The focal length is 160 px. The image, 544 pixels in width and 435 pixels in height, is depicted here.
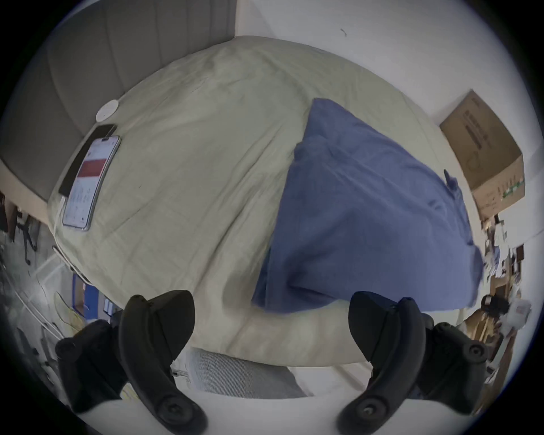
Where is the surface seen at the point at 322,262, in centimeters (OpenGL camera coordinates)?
(5.0, -4.4, -15.1)

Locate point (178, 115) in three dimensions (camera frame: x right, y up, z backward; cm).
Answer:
(-14.2, 15.5, -18.5)

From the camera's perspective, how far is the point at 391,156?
0.229 m

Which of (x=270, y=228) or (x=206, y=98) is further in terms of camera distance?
(x=206, y=98)

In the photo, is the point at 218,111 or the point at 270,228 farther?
the point at 218,111

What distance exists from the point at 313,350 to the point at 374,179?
0.229m

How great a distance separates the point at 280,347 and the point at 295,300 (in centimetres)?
5.1

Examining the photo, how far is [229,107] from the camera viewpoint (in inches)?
7.93

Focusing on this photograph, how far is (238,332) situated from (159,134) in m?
0.261

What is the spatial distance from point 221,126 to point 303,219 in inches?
6.36

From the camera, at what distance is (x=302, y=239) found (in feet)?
0.491

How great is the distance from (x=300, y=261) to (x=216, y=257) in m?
0.077

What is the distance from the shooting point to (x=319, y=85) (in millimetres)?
274

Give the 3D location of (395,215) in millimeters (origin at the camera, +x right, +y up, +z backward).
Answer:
(173, 3, -185)

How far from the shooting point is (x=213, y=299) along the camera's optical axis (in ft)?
0.397

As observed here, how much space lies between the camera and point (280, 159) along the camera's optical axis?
0.584 ft

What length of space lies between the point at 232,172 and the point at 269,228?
7.2cm

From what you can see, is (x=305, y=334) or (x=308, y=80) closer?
(x=305, y=334)

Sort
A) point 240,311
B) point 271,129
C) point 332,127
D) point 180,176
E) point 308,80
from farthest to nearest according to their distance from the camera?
point 308,80 > point 332,127 > point 271,129 > point 180,176 > point 240,311

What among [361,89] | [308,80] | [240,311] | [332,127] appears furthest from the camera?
[361,89]

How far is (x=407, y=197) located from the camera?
7.95 inches

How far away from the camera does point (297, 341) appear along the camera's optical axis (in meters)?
0.126

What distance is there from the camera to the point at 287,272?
0.462 ft
